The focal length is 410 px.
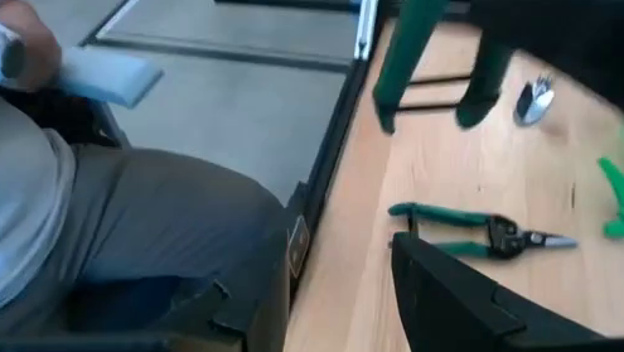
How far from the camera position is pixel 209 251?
0.687 metres

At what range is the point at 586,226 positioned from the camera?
1.256ft

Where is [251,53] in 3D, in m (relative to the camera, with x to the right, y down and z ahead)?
(-0.299, -0.603, 2.023)

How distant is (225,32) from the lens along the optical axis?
217.1 cm

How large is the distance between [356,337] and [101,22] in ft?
8.377

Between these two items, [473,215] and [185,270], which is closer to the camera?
[473,215]

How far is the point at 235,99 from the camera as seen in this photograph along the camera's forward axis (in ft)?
5.952

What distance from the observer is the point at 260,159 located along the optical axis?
5.182 feet

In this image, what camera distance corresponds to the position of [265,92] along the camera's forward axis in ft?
5.980

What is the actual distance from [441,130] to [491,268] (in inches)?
6.76

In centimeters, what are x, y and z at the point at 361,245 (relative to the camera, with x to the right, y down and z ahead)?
(4.7, 6.6, 39.0)

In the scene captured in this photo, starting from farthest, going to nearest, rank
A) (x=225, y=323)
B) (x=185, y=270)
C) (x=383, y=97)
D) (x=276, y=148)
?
(x=276, y=148), (x=185, y=270), (x=383, y=97), (x=225, y=323)

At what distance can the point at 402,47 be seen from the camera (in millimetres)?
158

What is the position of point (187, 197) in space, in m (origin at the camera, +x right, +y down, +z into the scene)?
(-0.213, 0.036, 0.695)

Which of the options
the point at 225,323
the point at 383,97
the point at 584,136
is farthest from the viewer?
the point at 584,136

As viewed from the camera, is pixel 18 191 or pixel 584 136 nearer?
pixel 584 136

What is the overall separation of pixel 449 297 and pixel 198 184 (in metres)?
0.675

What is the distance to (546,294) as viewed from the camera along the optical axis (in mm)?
346

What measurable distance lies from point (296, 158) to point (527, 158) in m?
1.163

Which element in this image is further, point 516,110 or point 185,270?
point 185,270

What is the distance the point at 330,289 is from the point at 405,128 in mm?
215

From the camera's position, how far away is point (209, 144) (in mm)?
1649

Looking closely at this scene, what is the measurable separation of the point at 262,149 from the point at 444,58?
44.06 inches
